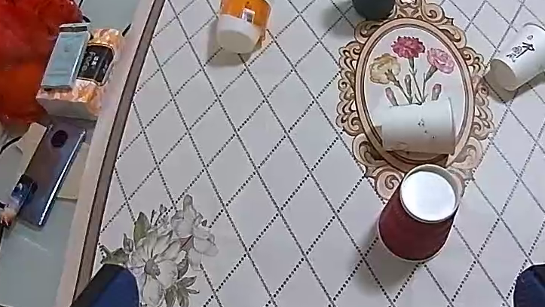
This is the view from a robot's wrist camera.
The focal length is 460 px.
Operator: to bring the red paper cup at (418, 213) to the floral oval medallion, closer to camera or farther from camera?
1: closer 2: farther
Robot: 2: farther
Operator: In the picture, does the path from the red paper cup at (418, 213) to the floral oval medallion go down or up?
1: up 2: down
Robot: 1: up
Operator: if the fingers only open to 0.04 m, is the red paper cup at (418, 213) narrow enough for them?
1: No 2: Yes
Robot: 1: No
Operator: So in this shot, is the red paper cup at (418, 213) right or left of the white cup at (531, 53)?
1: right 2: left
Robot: 2: left
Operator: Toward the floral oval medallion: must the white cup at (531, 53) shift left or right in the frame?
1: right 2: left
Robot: 2: left
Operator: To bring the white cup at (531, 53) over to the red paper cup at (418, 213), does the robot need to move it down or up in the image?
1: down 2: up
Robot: 1: down
